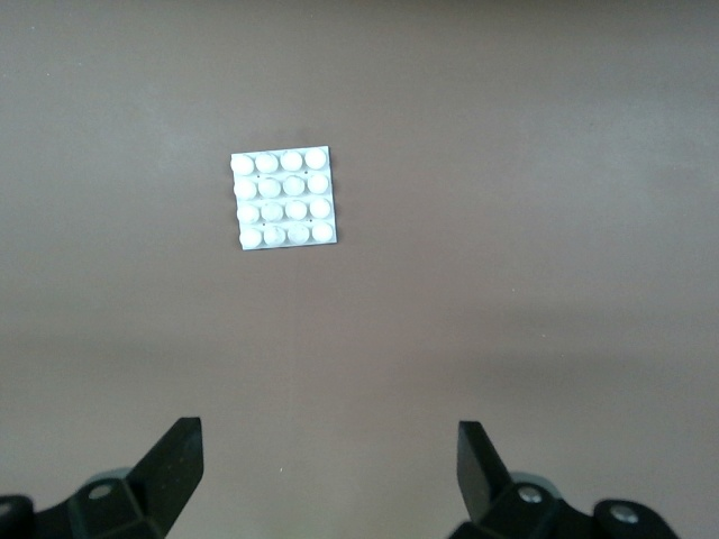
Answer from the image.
> please estimate depth for pixel x=82, y=262
Report lengths in m. No need to be exact. Leave out the unit.
0.60
> In terms of distance from the camera, does pixel x=362, y=520 exceed pixel x=278, y=49?
yep
> Please determine how far apart pixel x=82, y=262 and pixel x=15, y=336 are. Report lengths in m. No need to be exact. Leave out the unit.
0.15
> Depth of pixel x=315, y=218 from the viewer? Report lengths in m. No need to be exact. Leave out the unit.
0.58
> please estimate depth for pixel x=8, y=295
Report lengths in m. No need to be exact. Leave out the unit.
0.61
